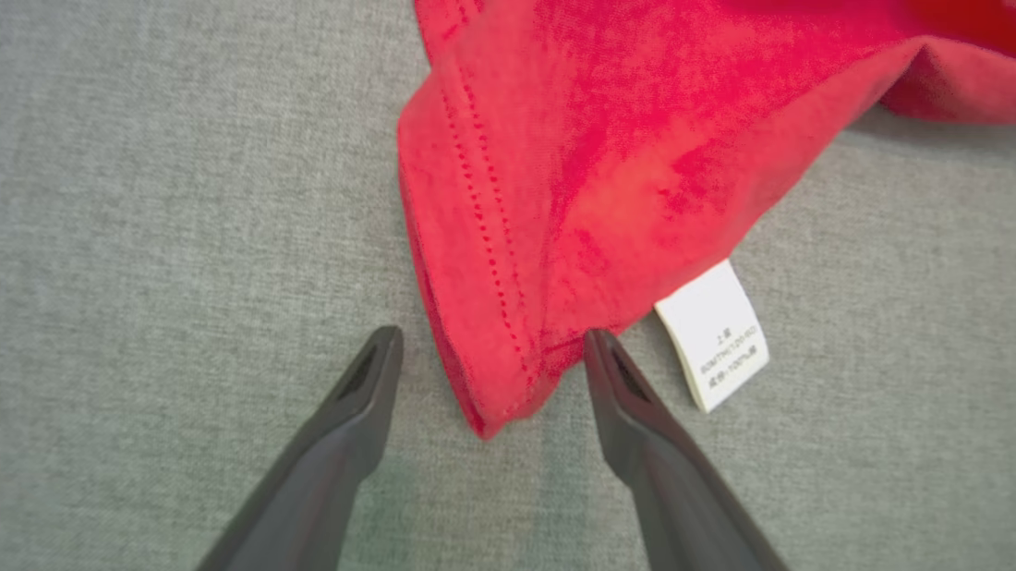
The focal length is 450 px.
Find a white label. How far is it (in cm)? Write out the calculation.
Pixel: (714, 333)
Endpoints: (689, 283), (739, 388)
Size in pixels = sqrt((739 - 689)**2 + (388 - 283)**2) = 116 px
Actual size ~ 3.1 cm
Depth = focal length * actual size / size in pixels = 450 * 3.1 / 116 = 12.0 cm
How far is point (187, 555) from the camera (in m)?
0.098
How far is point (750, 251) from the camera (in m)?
0.126
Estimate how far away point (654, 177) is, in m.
0.119
